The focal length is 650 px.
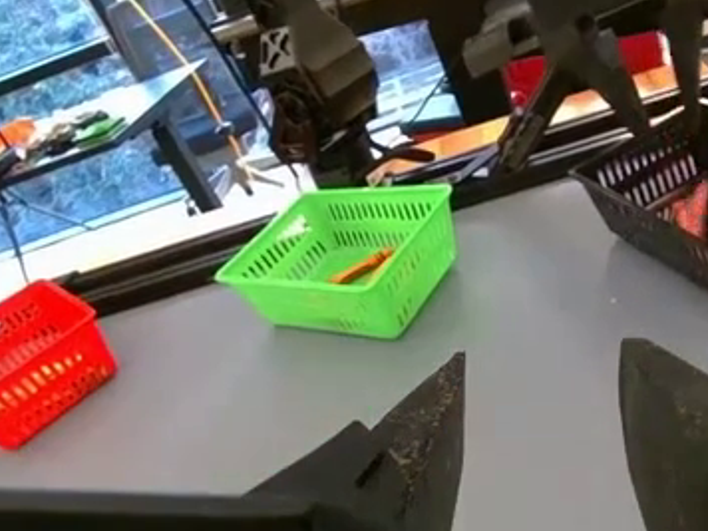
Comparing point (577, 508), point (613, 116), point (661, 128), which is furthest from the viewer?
point (613, 116)

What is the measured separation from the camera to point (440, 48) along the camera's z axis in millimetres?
842

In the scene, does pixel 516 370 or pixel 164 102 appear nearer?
pixel 516 370

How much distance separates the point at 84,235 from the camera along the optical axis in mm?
3690

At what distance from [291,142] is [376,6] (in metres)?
0.382

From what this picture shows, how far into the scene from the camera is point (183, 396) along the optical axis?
0.481 metres

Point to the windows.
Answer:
[8, 16]

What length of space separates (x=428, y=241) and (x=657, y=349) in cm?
34.0

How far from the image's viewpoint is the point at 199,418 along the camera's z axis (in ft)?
1.481

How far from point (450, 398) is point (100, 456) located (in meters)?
0.435

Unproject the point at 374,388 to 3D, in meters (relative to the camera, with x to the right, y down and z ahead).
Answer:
(0.014, 0.075, 0.397)

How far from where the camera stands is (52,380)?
518mm

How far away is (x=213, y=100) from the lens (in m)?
2.476

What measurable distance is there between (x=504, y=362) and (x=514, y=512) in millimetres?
100

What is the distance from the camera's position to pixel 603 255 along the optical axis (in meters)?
0.407

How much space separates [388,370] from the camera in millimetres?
406

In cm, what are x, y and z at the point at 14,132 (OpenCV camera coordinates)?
(-99.7, -40.0, 212.2)

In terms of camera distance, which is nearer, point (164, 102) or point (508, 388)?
point (508, 388)
